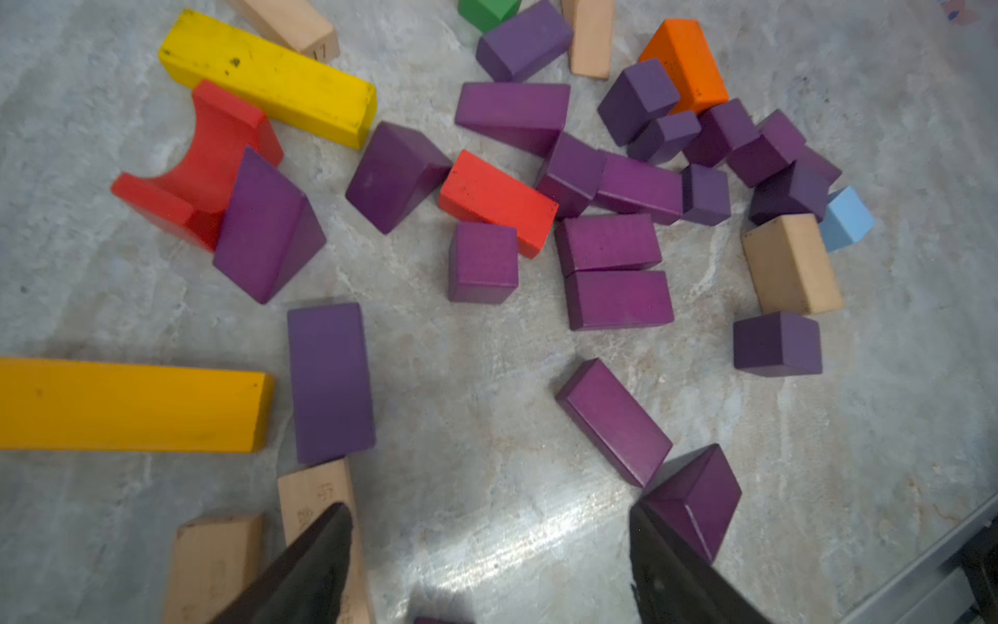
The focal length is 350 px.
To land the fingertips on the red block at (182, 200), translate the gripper 12 cm to the left, 6 cm up and 8 cm forward.
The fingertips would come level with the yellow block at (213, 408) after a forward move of 4 cm.
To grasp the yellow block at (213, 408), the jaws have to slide left.
